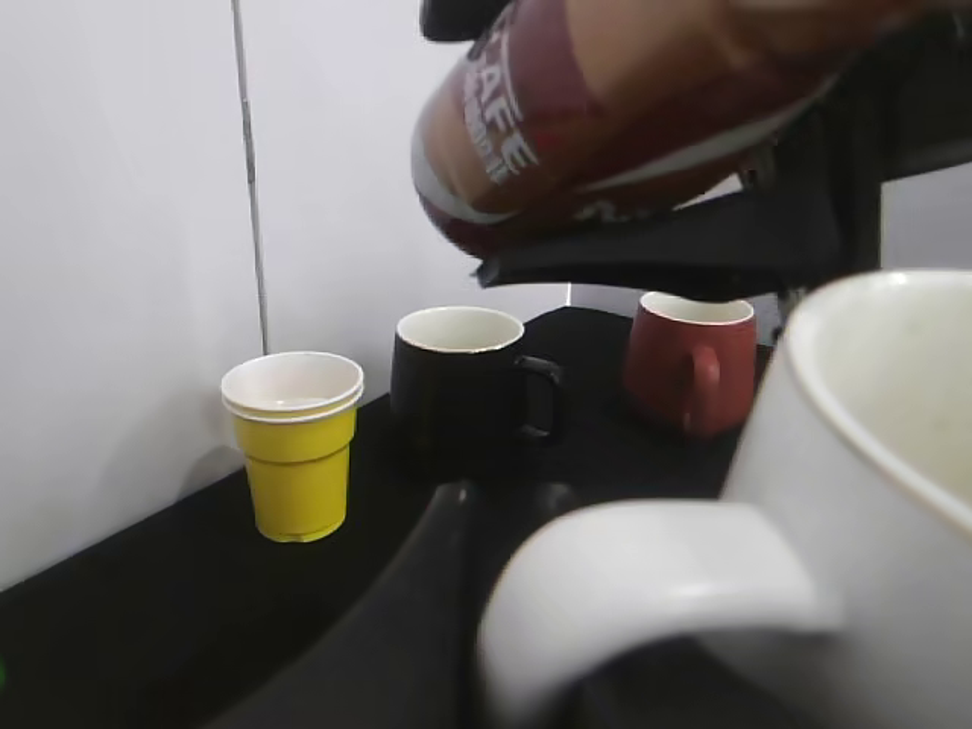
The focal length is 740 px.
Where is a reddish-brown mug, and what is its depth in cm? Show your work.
Position in the image: (690, 363)
Edges: (626, 359), (754, 372)
Size in the image = sqrt((754 - 626)**2 + (372 - 359)**2) = 129 px
Actual size ~ 8.9 cm
Depth = focal length * actual size / size in the image = 740 * 8.9 / 129 = 51.1 cm
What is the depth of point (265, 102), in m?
0.428
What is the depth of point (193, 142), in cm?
39.5
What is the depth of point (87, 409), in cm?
37.6
